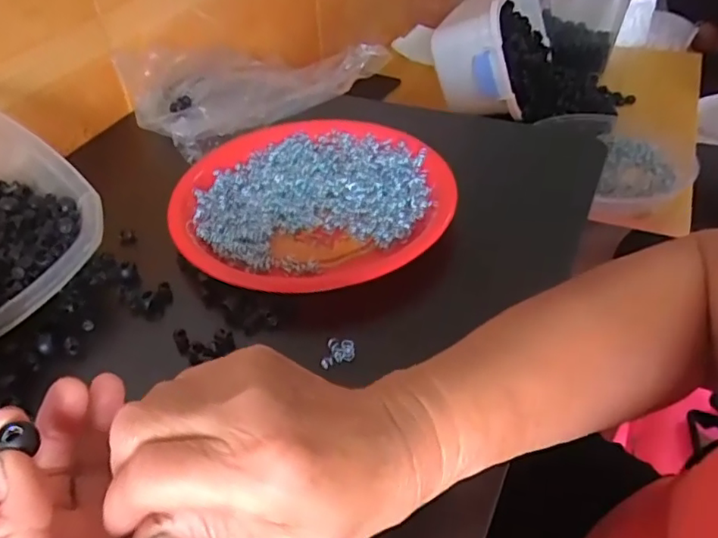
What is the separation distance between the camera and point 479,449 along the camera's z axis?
0.842ft

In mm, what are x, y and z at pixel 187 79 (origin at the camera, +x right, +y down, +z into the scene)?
(-212, -234, 697)

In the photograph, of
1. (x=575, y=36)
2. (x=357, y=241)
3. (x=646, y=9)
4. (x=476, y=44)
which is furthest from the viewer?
(x=646, y=9)

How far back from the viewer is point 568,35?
1214mm

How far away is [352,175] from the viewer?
51.1 centimetres

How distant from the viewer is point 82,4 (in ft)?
1.802

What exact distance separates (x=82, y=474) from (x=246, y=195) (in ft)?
0.959

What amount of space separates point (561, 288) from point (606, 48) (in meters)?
1.048

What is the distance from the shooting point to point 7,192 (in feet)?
1.412

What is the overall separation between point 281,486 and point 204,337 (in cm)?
26.2

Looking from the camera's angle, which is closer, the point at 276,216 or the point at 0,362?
the point at 0,362

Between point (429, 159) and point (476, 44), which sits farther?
point (476, 44)

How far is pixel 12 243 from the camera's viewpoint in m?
0.397

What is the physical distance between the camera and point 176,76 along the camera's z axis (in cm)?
68.3

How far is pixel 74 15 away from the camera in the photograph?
0.548 m

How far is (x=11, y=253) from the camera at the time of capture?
1.287 ft

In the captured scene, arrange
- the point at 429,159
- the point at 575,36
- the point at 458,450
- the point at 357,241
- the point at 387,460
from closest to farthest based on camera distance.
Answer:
the point at 387,460 < the point at 458,450 < the point at 357,241 < the point at 429,159 < the point at 575,36

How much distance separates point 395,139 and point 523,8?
0.713 meters

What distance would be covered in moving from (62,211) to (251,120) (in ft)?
0.774

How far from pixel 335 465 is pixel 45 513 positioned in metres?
0.103

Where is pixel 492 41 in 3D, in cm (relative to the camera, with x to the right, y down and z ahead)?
(20.1, -34.6, 89.5)

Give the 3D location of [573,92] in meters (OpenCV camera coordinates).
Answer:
(0.374, -0.310, 1.045)

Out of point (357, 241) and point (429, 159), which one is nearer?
point (357, 241)
